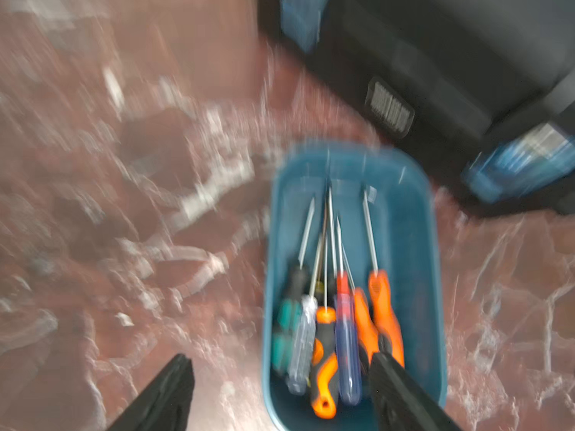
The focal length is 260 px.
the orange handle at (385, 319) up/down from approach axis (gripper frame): 12.6 cm down
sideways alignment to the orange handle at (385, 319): 11.1 cm to the right
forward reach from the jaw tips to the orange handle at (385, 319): 13.5 cm
